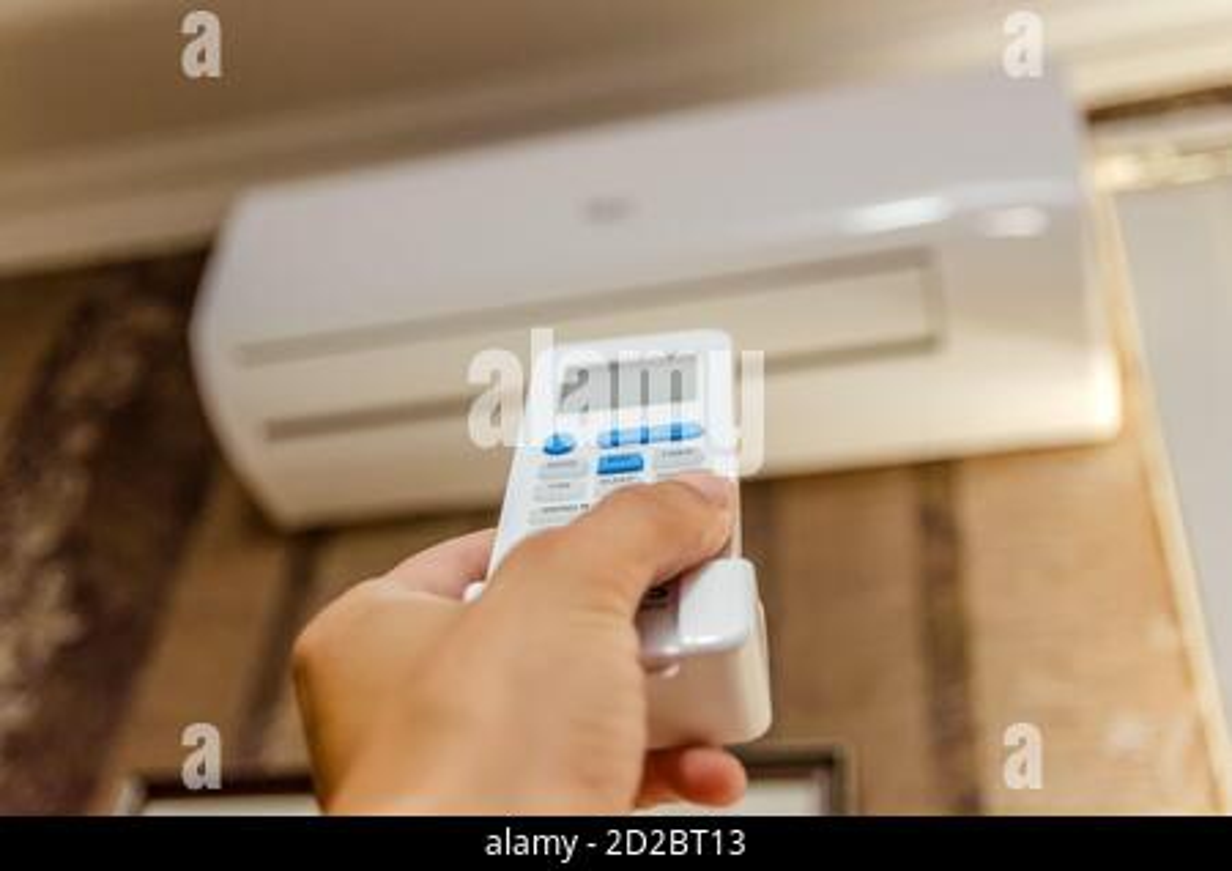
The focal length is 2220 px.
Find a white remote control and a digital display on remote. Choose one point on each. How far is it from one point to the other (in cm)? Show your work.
White remote control: pixel (650, 442), depth ≈ 57.6 cm
Digital display on remote: pixel (631, 384), depth ≈ 58.8 cm
Offset across the image ≈ 1.6 cm
Depth offset = 58.8 - 57.6 = 1.2 cm
Straight-line distance = √(offset across the image² + depth offset²) = √(1.6² + 1.2²) = 2.0 cm
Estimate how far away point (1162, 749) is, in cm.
79.9
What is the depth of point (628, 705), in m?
0.52
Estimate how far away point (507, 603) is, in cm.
52.2
